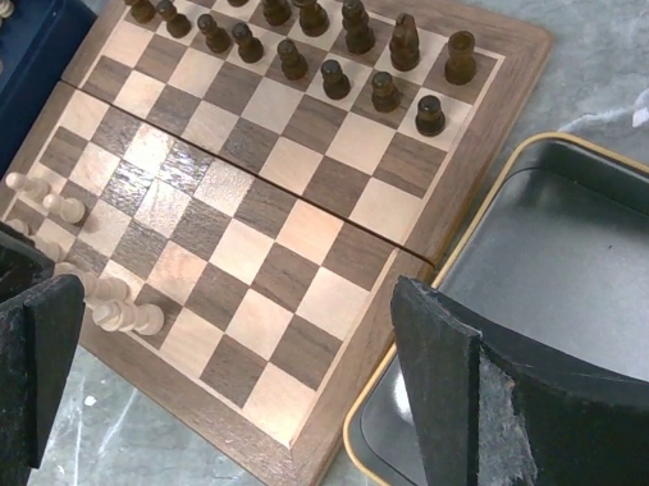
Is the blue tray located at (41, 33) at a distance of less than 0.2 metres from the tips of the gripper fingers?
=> No.
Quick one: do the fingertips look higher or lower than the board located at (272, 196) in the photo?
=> Lower.
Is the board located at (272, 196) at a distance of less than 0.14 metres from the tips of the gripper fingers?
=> No.
